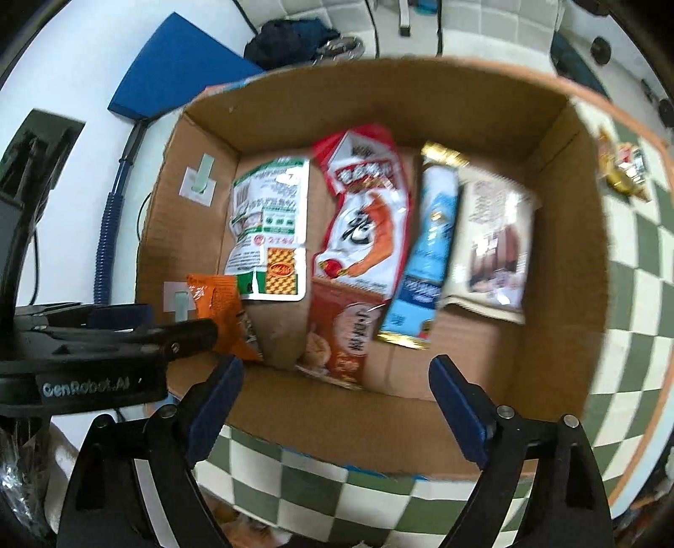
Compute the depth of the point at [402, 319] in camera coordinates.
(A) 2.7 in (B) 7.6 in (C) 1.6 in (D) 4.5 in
B
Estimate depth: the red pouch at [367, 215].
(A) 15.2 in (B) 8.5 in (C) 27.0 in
B
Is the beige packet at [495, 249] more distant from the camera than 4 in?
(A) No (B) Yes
B
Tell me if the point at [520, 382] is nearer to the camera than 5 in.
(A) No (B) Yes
A
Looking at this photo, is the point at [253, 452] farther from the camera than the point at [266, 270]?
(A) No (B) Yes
B
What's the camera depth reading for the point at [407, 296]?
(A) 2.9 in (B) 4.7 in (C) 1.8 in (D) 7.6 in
D
